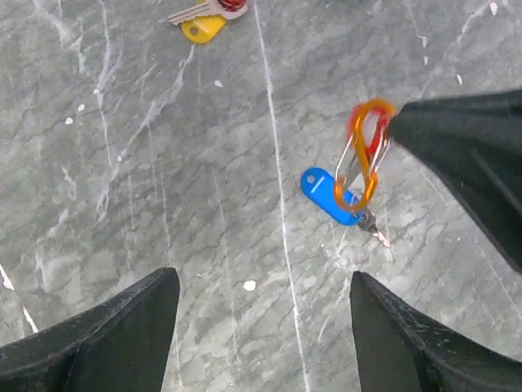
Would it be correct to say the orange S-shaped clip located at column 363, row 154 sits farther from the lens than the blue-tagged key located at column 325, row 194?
no

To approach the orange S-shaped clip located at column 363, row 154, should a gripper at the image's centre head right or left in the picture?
right

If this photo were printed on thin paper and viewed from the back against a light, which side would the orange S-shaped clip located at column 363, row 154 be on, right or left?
left

